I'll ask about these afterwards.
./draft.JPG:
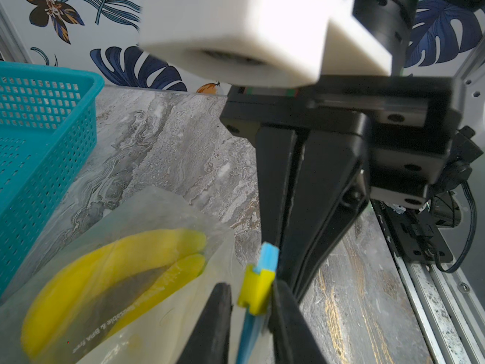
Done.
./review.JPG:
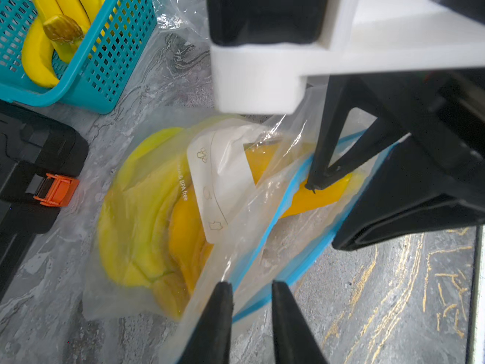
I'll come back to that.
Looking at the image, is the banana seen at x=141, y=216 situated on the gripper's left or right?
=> Left!
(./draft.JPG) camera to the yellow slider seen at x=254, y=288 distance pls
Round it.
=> 0.09 meters or so.
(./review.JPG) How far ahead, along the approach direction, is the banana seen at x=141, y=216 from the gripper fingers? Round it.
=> 0.12 meters ahead.
